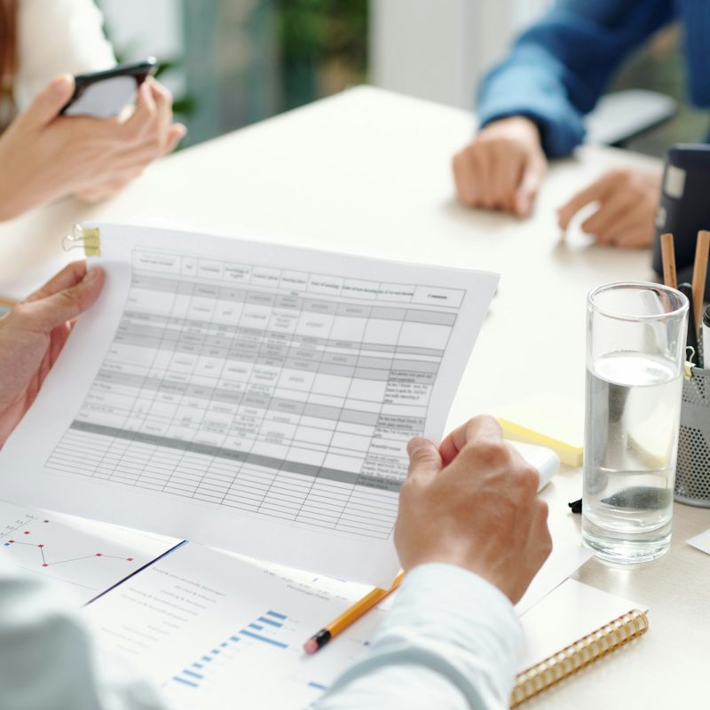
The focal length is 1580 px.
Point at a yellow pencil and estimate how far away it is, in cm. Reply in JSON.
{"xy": [350, 616], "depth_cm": 80.2}
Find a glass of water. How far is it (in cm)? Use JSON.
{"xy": [633, 419], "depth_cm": 84.0}
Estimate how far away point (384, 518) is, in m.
0.835
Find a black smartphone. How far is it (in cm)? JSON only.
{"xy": [108, 89], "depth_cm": 128.0}
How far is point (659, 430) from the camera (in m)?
0.841
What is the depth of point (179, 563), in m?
0.851
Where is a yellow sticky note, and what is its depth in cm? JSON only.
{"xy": [547, 425], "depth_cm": 97.8}
